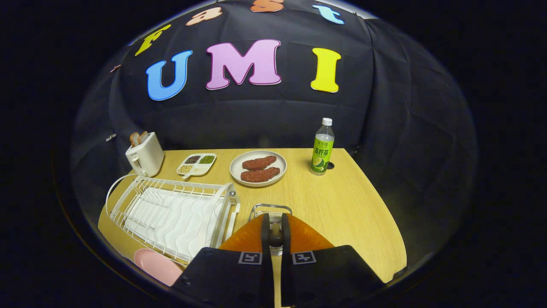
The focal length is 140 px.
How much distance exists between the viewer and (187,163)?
52.4 cm

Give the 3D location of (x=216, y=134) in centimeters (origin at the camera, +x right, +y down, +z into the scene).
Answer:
(-31.9, -15.4, 68.3)

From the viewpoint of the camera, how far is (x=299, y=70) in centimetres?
52.2

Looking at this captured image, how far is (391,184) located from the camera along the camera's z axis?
1.954ft

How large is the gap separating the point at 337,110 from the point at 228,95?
563 millimetres

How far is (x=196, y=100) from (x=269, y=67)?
0.398 meters

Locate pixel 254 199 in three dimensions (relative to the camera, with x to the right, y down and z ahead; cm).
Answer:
(-6.0, 12.6, 36.8)

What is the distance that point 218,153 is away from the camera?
617mm

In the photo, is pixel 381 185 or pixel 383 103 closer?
pixel 383 103

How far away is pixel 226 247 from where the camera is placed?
0.246 feet

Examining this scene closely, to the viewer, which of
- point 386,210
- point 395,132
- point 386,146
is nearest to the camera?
point 386,210

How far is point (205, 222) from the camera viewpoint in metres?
0.277

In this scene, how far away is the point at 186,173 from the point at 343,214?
545 millimetres

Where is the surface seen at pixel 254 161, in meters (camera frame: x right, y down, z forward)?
(-0.082, 0.006, 0.521)

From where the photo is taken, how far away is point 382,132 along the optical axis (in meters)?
0.622

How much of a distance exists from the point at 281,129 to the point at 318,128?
0.665 ft

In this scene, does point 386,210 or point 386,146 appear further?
point 386,146

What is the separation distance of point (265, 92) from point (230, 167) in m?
0.418

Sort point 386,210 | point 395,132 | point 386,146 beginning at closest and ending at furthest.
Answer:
point 386,210 → point 395,132 → point 386,146

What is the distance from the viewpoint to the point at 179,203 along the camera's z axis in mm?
316

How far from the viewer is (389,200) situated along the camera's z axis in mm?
610

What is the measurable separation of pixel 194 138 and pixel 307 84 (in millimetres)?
674

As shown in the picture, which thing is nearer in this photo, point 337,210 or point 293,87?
point 337,210
